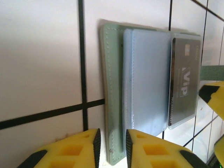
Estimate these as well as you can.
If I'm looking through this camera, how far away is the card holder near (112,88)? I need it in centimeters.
Looks like 10 cm.
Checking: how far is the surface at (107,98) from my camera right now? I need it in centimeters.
Roughly 10 cm.
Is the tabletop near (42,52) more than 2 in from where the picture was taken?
yes
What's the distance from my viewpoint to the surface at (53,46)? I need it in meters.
0.07 m.
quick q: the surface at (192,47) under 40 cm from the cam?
yes
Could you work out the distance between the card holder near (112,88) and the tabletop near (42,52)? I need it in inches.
I'd say 2 in.
